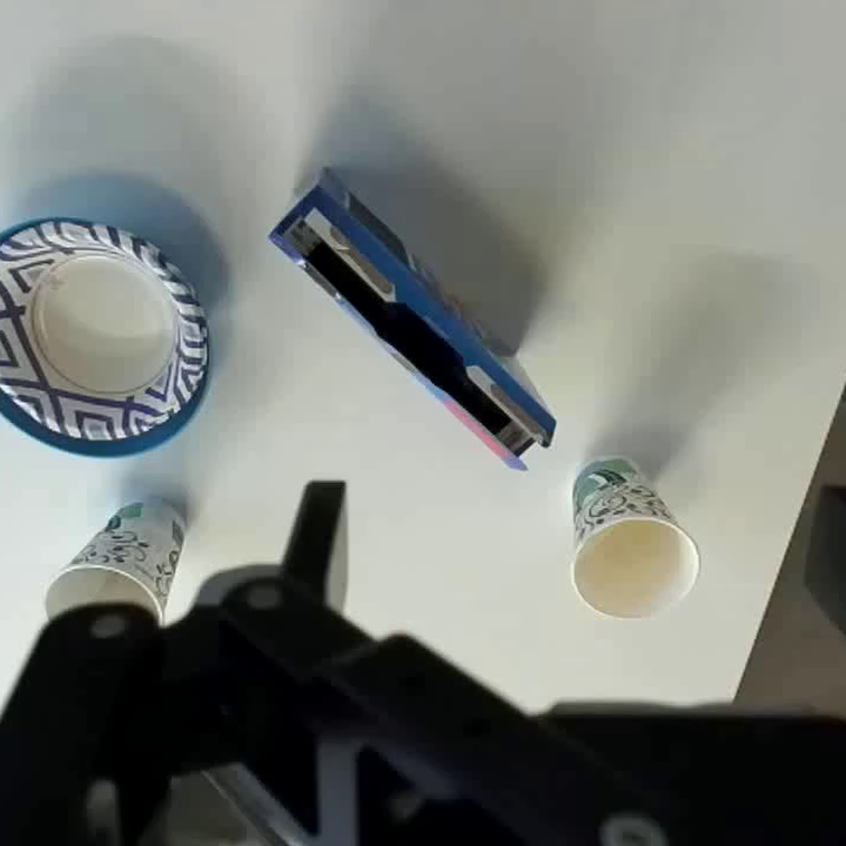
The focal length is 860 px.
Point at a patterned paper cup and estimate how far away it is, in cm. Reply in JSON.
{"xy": [625, 517], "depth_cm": 60.8}
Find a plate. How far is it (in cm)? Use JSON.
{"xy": [106, 322], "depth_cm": 61.0}
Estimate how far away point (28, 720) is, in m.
0.091
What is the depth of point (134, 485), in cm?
71.6
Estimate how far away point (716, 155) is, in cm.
57.9
